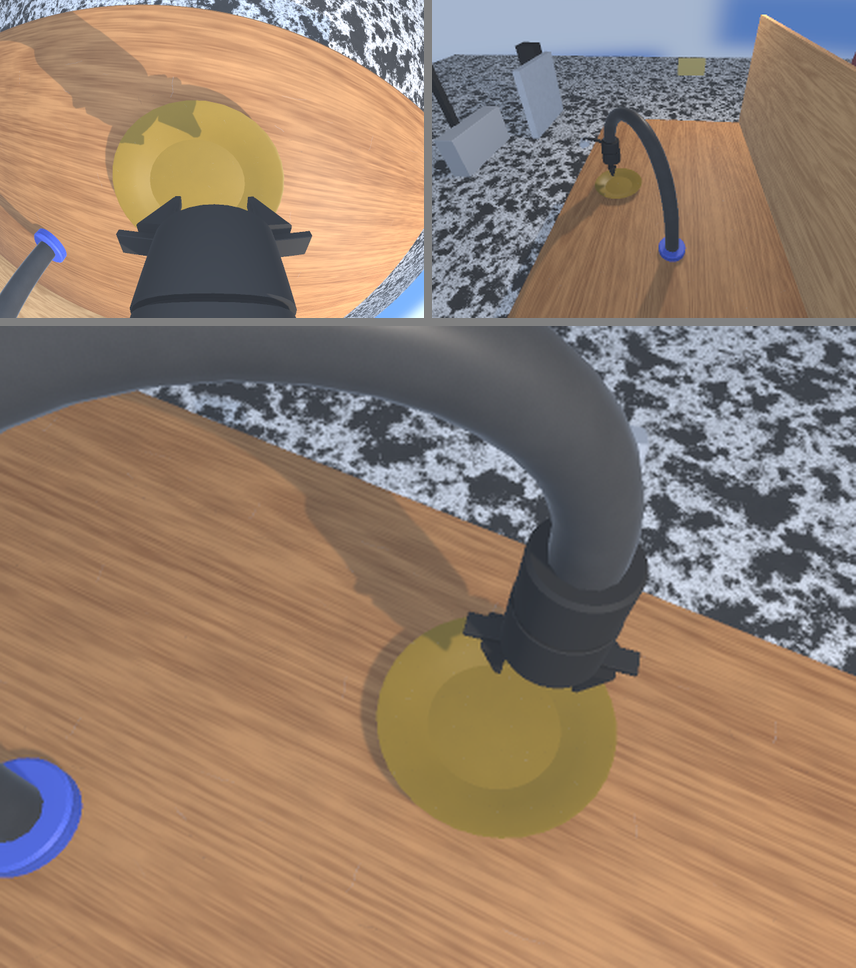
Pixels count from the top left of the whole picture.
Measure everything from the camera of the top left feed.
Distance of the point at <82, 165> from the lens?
roughly 9.1 inches
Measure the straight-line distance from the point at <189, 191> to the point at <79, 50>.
roughly 9.1 inches
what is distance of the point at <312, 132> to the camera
roughly 8.2 inches
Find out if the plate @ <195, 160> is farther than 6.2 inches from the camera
yes
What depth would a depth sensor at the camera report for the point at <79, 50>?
roughly 6.9 inches
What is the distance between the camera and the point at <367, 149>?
roughly 8.4 inches
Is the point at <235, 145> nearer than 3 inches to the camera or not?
no
